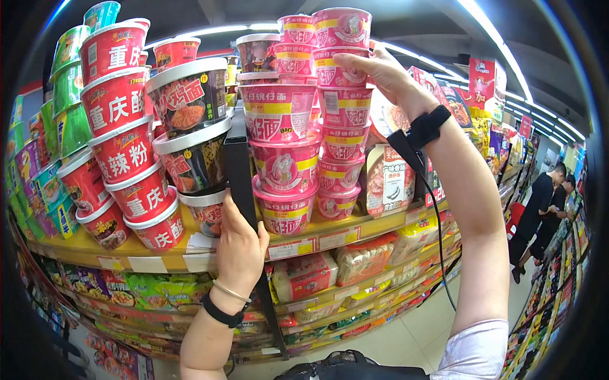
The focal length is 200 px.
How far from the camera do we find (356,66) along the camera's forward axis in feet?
0.734

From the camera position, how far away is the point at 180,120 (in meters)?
0.223

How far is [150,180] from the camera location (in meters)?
0.240

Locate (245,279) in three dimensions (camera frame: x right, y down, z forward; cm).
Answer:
(-8.1, 13.9, 24.7)

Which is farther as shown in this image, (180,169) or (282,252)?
(282,252)

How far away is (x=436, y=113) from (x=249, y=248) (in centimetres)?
30.9

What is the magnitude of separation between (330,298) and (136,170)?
1.916 feet

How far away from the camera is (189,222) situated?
35.0cm

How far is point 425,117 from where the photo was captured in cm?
19.9

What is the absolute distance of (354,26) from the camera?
20.4cm

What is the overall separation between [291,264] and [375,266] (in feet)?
0.838

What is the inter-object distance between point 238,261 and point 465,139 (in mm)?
344

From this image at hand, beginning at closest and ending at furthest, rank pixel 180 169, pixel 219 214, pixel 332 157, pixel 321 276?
pixel 180 169, pixel 219 214, pixel 332 157, pixel 321 276

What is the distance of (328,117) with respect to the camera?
0.302 m

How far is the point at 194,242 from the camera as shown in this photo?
0.313m

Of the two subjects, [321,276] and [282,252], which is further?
[321,276]

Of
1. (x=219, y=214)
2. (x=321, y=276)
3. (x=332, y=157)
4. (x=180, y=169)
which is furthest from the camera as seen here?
(x=321, y=276)

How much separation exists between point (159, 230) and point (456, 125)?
18.54 inches

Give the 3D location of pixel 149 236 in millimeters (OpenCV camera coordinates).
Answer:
(-264, 94, 252)

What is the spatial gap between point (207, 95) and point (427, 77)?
0.499m

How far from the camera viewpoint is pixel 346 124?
0.292 m

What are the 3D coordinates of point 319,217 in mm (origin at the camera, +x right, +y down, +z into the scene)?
(36, 70, 391)
